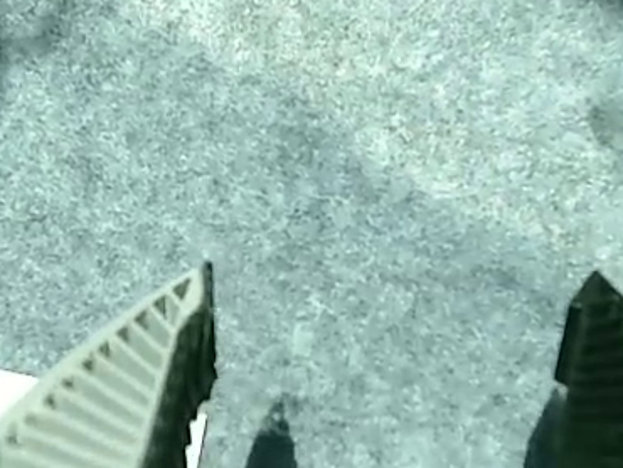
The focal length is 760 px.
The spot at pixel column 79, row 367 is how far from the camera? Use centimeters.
The depth of the spot at pixel column 79, row 367 is 9.9 cm.
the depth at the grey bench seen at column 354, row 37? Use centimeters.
From the lens, the grey bench seen at column 354, row 37 is about 17.1 cm away.
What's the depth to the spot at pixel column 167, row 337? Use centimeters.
The spot at pixel column 167, row 337 appears at a camera distance of 10.8 cm.
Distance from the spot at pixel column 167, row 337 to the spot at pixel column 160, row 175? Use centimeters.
A string stretched from the spot at pixel column 160, row 175 to the spot at pixel column 167, row 337 would measure 7.6 cm.
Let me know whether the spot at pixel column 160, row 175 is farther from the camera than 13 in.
nope
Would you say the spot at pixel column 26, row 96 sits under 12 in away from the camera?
yep
